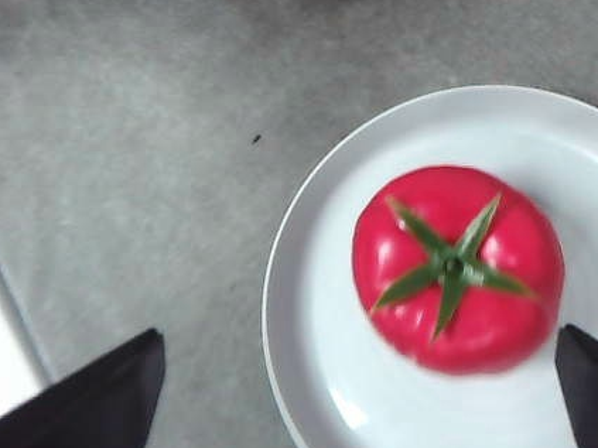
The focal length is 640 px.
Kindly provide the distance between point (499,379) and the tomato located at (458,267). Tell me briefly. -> 6.9 centimetres
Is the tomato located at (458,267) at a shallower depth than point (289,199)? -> yes
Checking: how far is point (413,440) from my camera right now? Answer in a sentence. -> Its depth is about 26.1 centimetres.
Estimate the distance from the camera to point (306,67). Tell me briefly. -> Roughly 33.2 centimetres.
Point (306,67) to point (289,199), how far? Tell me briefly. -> ~7.3 centimetres
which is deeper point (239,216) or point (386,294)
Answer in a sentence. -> Point (239,216) is the farther one.
